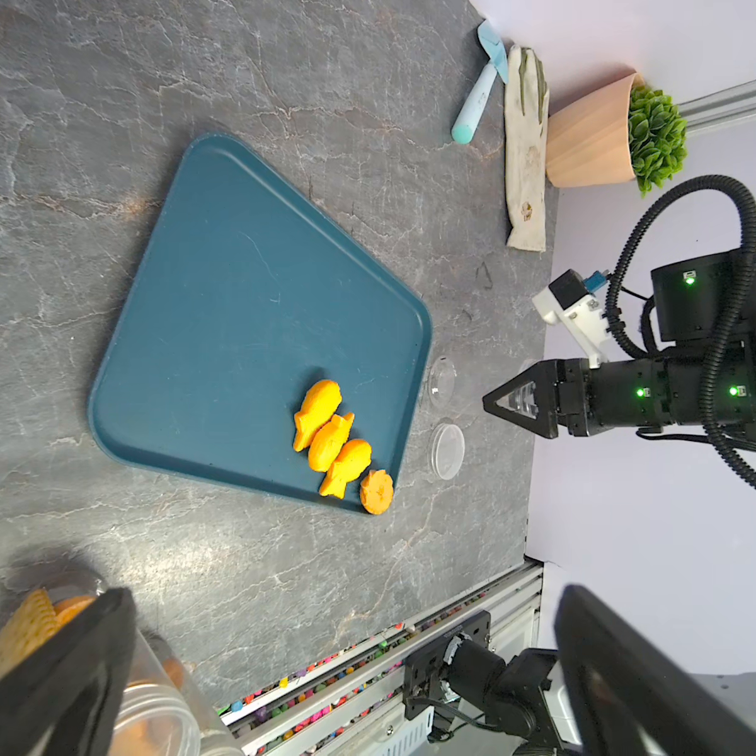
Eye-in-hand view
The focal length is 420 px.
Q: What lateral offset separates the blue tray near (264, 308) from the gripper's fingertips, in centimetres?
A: Left by 5.5 cm.
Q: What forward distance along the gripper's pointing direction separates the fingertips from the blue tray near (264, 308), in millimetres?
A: 256 mm.
